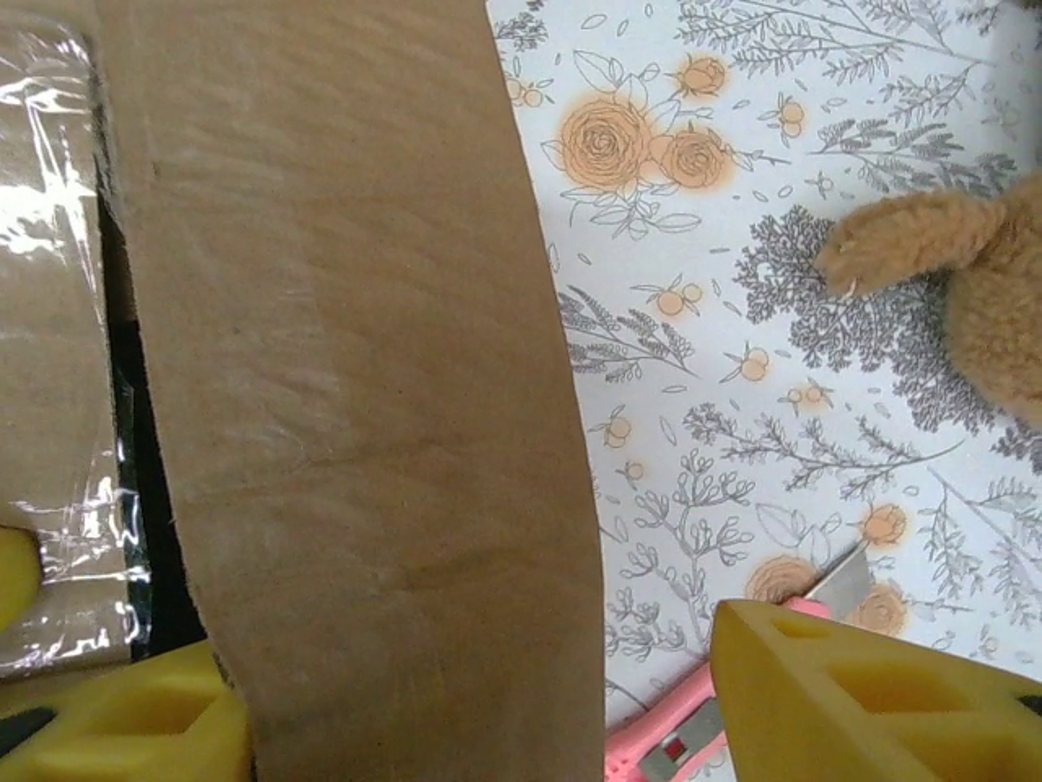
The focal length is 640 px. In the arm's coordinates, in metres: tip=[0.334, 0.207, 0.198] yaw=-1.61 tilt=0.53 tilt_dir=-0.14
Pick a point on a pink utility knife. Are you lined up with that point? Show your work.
Pink utility knife: at (671, 742)
Where the gripper would land: (504, 509)
Error right in the picture ~ 0.068 m
Error up in the picture ~ -0.097 m
Picture right, in the arm's axes = (cos(yaw), sin(yaw)) = (cos(-1.61), sin(-1.61)) = (-0.039, -0.999)
Picture up, in the arm's axes = (-sin(yaw), cos(yaw)) = (0.999, -0.039)
Move = error right * picture right + error up * picture up = 0.068 * (-0.039, -0.999) + (-0.097) * (0.999, -0.039) = (-0.100, -0.064) m
New position = tip + move = (0.334, 0.207) + (-0.100, -0.064) = (0.234, 0.143) m
Distance to move = sqrt((-0.100)**2 + (-0.064)**2) = 0.119 m
Lined up (within 0.02 m)? 0.119 >= 0.02, so no
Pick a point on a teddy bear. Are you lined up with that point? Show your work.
Teddy bear: at (982, 240)
Where the gripper would land: (504, 509)
Error right in the picture ~ 0.186 m
Error up in the picture ~ 0.104 m
Picture right, in the arm's axes = (cos(yaw), sin(yaw)) = (cos(-1.61), sin(-1.61)) = (-0.039, -0.999)
Picture up, in the arm's axes = (-sin(yaw), cos(yaw)) = (0.999, -0.039)
Move = error right * picture right + error up * picture up = 0.186 * (-0.039, -0.999) + 0.104 * (0.999, -0.039) = (0.097, -0.190) m
New position = tip + move = (0.334, 0.207) + (0.097, -0.190) = (0.431, 0.017) m
Distance to move = sqrt(0.097**2 + (-0.190)**2) = 0.213 m
Lined up (within 0.02 m)? 0.213 >= 0.02, so no
